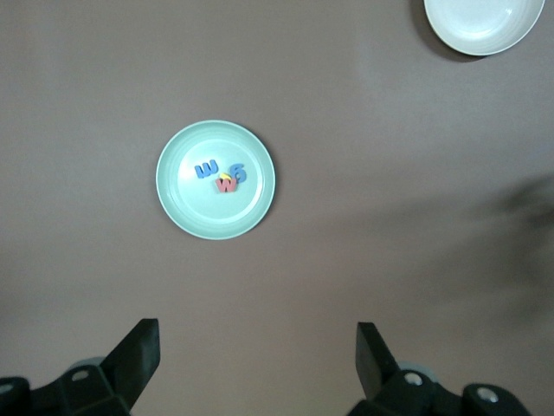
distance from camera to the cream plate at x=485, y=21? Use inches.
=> I'd estimate 21.9 in.
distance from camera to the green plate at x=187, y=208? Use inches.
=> I'd estimate 23.0 in.
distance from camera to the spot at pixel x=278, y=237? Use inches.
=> I'd estimate 23.8 in.
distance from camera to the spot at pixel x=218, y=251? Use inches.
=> I'd estimate 23.8 in.
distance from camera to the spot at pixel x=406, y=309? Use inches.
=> I'd estimate 24.9 in.
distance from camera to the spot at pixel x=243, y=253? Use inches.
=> I'd estimate 23.9 in.
